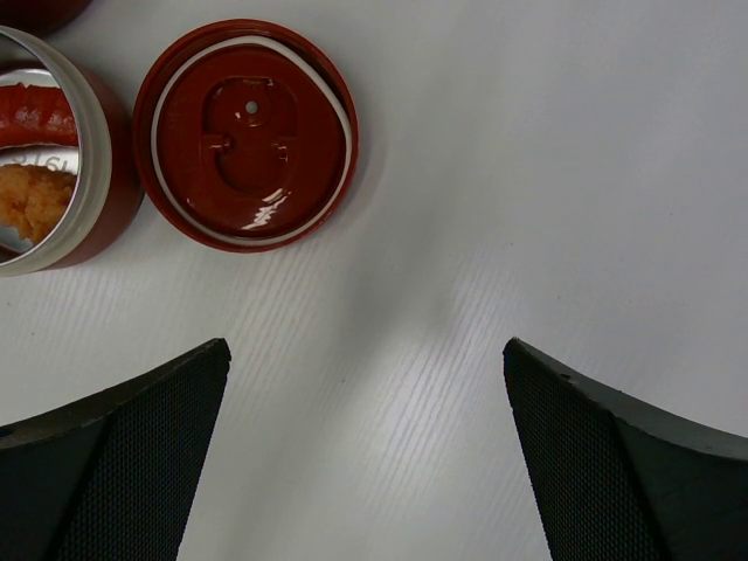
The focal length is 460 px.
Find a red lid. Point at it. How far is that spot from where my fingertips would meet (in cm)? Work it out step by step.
Where the fingertips would meet: pixel (362, 346), depth ~ 14.9 cm
Red lid: pixel (248, 127), depth ~ 24.1 cm
Forward = object depth - fingertip depth = 24.1 - 14.9 = 9.2 cm
Right of the fingertips ~ -6.3 cm
Down from the fingertips ~ -10.3 cm
Straight-line distance = sqrt(forward**2 + right**2 + down**2) = sqrt(9.2**2 + (-6.3)**2 + (-10.3)**2) = 15.2 cm
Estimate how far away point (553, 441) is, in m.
0.110
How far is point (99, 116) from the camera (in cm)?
20.8
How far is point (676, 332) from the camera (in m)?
0.253
